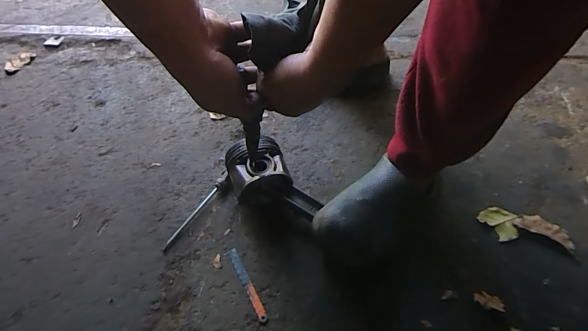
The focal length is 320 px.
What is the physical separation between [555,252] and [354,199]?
0.992ft

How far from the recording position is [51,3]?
1100mm

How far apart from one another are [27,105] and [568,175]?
3.698ft

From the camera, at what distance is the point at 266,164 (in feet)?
1.649

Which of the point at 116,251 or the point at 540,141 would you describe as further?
the point at 540,141

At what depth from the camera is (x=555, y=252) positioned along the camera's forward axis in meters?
0.468

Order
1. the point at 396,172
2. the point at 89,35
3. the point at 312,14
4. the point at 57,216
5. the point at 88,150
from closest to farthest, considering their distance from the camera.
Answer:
the point at 312,14 < the point at 396,172 < the point at 57,216 < the point at 88,150 < the point at 89,35

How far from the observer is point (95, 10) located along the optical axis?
104.0 centimetres

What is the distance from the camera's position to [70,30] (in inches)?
38.09

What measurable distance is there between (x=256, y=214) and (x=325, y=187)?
128 mm

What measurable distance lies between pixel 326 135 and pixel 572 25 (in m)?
0.425

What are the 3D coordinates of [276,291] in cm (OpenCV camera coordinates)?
(-2.6, 18.2, 46.3)

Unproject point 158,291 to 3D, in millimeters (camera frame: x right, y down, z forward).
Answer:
(-202, 188, 476)

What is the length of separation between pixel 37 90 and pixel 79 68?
0.113 m

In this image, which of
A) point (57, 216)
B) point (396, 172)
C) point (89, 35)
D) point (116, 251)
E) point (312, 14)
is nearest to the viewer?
point (312, 14)

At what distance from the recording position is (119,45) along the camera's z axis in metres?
0.903

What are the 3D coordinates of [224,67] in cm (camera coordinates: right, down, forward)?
(-6.3, -8.8, 29.2)

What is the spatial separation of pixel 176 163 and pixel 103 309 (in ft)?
0.891

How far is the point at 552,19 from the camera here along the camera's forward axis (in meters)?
0.248

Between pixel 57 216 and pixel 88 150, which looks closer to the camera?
pixel 57 216

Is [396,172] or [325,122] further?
[325,122]

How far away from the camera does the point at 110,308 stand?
463 millimetres

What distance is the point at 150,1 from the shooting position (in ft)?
0.832
